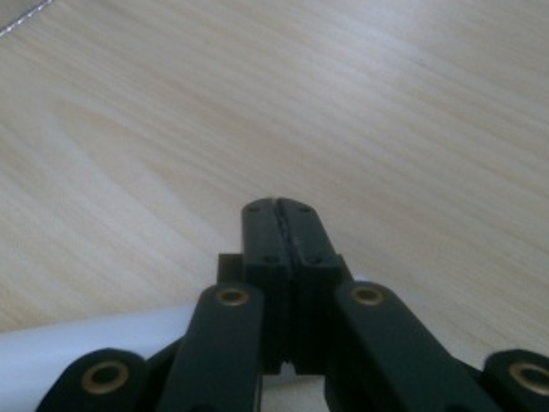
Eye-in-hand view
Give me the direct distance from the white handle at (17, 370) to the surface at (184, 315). I get 1.5 inches.
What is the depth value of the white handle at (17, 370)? Maybe 3.3 inches.
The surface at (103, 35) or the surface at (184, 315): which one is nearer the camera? Closer: the surface at (184, 315)
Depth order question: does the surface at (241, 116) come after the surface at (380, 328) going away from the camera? Yes.
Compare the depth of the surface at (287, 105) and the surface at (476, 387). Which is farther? The surface at (287, 105).
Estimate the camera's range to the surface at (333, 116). Looks like 6.8 inches.
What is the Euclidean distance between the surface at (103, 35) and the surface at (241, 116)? Straight line: 3.0 inches.
